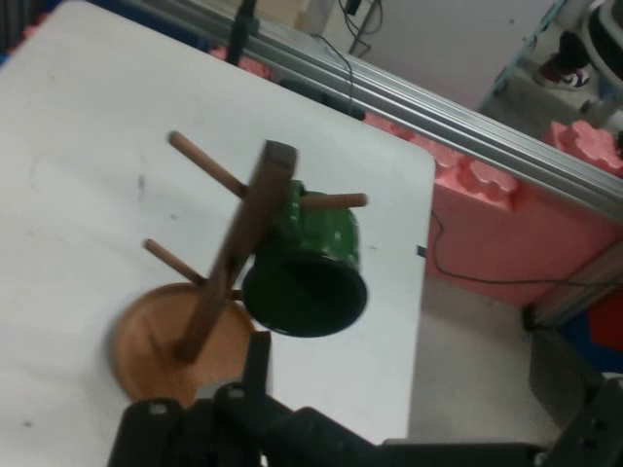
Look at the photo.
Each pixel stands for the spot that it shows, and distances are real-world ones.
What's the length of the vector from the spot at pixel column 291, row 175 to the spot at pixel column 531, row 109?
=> Roughly 202.7 cm
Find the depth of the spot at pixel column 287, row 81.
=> Roughly 118.4 cm
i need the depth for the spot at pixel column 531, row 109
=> Roughly 216.9 cm
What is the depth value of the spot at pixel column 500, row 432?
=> Roughly 140.7 cm
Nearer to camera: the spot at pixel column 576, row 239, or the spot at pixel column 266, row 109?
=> The spot at pixel column 266, row 109
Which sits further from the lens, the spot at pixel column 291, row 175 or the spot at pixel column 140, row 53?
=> The spot at pixel column 140, row 53
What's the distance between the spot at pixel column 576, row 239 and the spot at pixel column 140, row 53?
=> Roughly 103.8 cm
